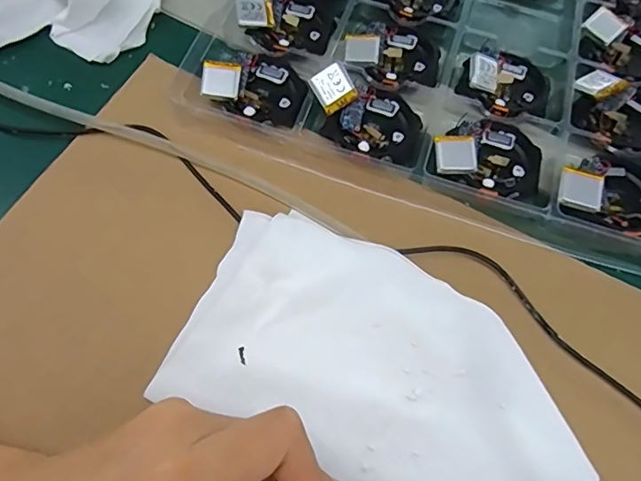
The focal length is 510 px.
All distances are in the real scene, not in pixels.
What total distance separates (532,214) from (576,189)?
0.092 ft

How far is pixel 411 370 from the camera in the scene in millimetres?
243

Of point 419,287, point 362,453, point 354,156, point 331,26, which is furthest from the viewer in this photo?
point 331,26

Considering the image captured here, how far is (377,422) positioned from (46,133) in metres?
0.242

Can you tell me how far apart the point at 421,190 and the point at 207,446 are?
0.180m

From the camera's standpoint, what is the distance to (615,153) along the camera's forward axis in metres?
0.293

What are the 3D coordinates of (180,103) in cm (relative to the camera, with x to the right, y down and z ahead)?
(-8.0, -7.8, 28.5)

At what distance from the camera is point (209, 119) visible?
28.8cm

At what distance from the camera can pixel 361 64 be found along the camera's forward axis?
306 millimetres

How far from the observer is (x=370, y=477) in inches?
8.73

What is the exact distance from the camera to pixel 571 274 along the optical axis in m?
0.278

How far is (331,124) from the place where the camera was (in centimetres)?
29.5

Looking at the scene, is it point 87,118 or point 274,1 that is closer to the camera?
point 87,118

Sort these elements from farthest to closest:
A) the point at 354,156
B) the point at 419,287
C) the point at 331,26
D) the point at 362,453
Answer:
the point at 331,26 > the point at 354,156 > the point at 419,287 > the point at 362,453

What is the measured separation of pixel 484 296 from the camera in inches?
10.14

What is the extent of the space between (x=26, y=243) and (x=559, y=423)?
11.05 inches

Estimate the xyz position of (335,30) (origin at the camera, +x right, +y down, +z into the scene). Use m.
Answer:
(0.009, -0.132, 0.317)

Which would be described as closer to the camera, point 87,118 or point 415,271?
point 415,271

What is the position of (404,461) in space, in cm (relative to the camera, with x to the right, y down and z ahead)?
(3.6, 9.7, 22.6)

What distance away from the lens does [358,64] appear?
306 mm

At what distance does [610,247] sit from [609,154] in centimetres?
5.6

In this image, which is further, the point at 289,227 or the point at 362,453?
the point at 289,227

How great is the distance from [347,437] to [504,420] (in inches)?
2.73
